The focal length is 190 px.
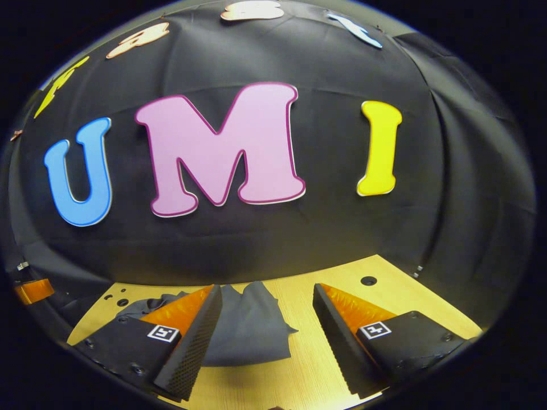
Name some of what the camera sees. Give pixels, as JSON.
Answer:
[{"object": "table", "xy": [412, 307]}]

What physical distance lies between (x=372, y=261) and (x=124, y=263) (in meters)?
0.89

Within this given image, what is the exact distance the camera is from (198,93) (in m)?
0.30

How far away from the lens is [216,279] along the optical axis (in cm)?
51.0

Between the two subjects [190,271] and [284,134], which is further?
[190,271]

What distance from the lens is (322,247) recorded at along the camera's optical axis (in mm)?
537

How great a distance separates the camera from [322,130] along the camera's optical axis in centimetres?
39.3

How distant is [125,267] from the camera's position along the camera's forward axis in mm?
423

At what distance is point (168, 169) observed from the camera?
0.34m

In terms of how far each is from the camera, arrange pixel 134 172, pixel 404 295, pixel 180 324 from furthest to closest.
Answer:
pixel 404 295 → pixel 134 172 → pixel 180 324

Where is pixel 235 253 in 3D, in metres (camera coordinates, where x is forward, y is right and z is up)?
(0.474, -0.102, -0.151)

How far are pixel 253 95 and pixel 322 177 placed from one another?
27.4 cm

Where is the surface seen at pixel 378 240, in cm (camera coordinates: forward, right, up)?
(59.5, 39.8, -14.8)

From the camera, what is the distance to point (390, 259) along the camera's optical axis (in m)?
0.65

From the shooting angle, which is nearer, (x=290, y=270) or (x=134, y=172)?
(x=134, y=172)

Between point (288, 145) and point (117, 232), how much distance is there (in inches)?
20.50

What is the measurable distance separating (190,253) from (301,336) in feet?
1.23

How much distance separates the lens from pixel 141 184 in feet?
1.10
